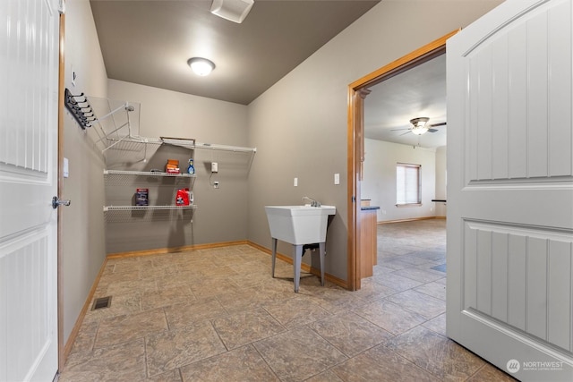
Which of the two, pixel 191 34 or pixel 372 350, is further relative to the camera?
pixel 191 34

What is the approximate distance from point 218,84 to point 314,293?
10.7 feet

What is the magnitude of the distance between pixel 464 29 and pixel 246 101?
3.56 m

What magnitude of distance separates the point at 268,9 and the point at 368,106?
2940 mm

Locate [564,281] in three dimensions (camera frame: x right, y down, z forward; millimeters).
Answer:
(1234, 401, 1105)

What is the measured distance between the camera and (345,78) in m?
2.55

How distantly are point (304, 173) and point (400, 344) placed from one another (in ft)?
6.70

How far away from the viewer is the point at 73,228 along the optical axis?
174 cm

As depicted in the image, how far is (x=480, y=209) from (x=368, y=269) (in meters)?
1.65

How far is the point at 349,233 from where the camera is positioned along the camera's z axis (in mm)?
2457

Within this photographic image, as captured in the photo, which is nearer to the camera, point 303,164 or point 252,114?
point 303,164

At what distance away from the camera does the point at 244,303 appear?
213 centimetres

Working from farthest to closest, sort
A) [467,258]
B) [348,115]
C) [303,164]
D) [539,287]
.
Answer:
[303,164] → [348,115] → [467,258] → [539,287]

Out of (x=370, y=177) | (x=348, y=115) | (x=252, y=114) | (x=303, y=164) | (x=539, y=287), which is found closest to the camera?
(x=539, y=287)

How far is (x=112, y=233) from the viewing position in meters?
3.60

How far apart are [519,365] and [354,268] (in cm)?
128

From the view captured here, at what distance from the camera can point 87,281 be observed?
7.00ft

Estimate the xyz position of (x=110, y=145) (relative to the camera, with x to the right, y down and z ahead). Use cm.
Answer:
(-247, -64, 350)

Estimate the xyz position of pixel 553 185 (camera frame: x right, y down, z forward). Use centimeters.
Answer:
(122, -2, 114)

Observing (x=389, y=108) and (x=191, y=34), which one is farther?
(x=389, y=108)

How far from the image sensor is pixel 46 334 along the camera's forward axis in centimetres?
114

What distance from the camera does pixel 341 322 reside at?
1.82m

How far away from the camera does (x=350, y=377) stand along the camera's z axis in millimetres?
1270
